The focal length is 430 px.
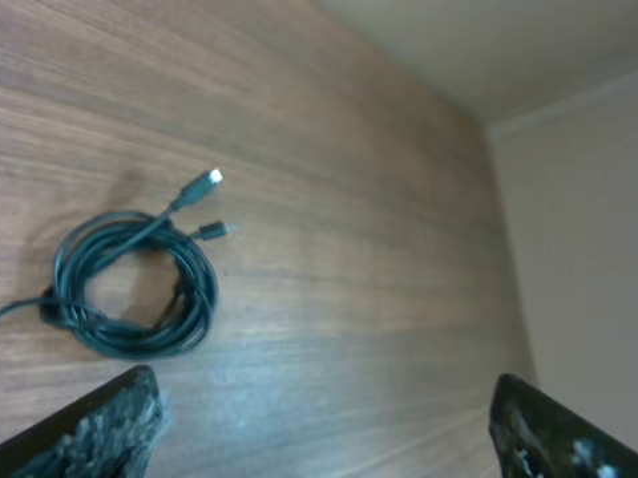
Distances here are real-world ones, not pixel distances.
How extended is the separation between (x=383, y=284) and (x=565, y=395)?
0.49 m

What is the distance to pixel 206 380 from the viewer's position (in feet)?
0.99

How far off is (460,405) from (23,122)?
53.7cm

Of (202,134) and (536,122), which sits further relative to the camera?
(536,122)

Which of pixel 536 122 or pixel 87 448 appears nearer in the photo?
pixel 87 448

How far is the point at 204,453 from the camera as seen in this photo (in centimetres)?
28.7

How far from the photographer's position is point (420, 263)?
0.56 m

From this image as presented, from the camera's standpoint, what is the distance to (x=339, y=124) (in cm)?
49.3

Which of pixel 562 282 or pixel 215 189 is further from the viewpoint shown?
pixel 562 282

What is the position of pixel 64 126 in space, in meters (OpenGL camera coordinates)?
(-0.158, 0.070, -0.271)

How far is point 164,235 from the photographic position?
10.93 inches

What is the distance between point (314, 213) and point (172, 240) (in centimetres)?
17.2

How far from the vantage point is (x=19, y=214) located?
0.24 meters

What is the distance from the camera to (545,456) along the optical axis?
72 millimetres

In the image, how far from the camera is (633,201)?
691 millimetres

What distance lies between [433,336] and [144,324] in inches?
14.61

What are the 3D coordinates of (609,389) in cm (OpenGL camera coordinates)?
(47.9, -24.9, -68.9)

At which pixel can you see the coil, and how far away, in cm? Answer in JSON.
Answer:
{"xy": [133, 287], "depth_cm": 27.9}
